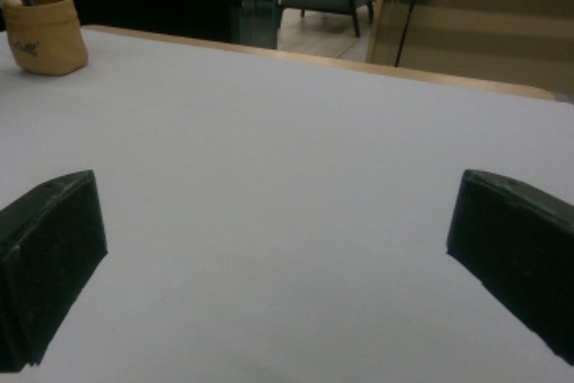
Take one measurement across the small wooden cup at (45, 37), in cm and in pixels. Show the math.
Physical size: about 7.9 cm
Edges: (10, 45), (79, 31)
Apparent size = sqrt((79 - 10)^2 + (45 - 31)^2) = 70 px
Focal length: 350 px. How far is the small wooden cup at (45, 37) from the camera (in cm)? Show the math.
Depth = focal length * physical size / apparent size = 350 * 7.9 / 70 = 39.5 cm
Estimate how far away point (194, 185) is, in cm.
24.6
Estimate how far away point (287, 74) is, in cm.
41.8
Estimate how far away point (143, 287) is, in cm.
17.7
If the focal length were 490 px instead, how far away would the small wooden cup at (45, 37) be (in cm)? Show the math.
Depth = focal length * physical size / apparent size = 490 * 7.9 / 70 = 55.3 cm
